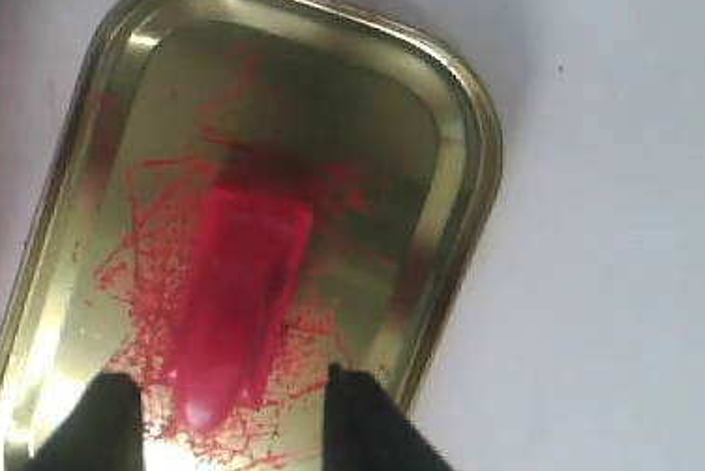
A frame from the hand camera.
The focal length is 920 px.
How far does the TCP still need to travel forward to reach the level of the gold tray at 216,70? Around 3.4 in forward.
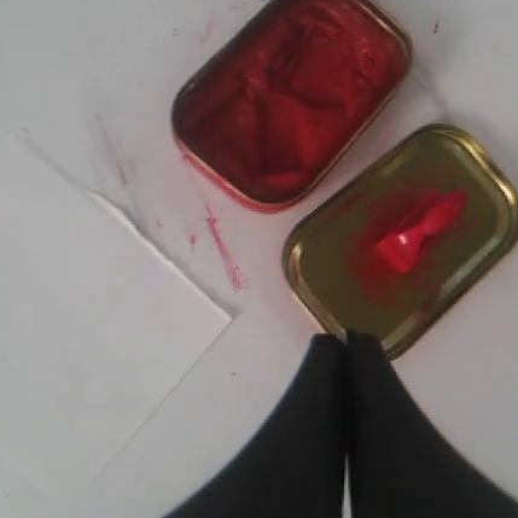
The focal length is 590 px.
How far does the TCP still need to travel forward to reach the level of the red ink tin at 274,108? Around 8.5 in forward.
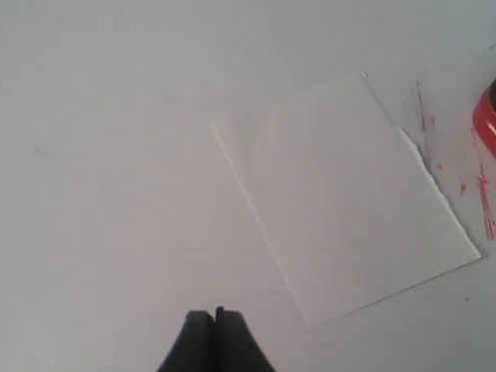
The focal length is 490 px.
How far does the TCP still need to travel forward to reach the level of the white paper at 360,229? Around 6.1 in forward.
